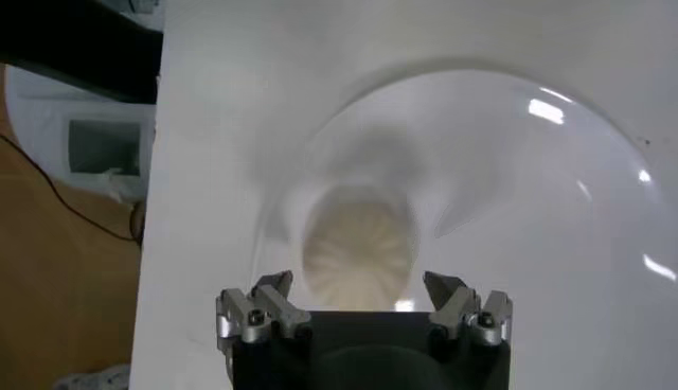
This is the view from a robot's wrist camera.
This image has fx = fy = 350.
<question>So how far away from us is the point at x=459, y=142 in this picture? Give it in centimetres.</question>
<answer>Its depth is about 27.3 cm.</answer>
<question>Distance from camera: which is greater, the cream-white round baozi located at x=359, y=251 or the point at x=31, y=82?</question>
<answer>The point at x=31, y=82 lies farther out.</answer>
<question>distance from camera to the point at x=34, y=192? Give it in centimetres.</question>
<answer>99.2 cm, roughly.</answer>
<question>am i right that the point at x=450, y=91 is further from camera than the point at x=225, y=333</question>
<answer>yes</answer>
